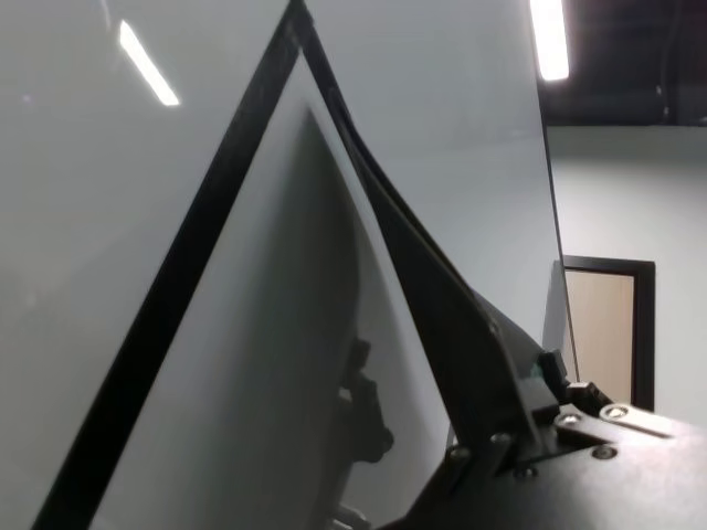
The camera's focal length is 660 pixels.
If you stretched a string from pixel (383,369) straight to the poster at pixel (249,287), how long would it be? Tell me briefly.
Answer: Best guess: 5.2 inches.
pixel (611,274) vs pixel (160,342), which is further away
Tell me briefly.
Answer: Pixel (611,274) is further away.
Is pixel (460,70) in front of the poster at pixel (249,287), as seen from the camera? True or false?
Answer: false
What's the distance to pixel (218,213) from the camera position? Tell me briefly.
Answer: Estimated at 8.1 inches.
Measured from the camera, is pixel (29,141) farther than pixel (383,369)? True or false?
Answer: false
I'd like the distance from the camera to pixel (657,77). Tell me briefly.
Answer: About 92.3 inches.
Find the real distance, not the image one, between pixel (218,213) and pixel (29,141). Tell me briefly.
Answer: ~2.6 inches
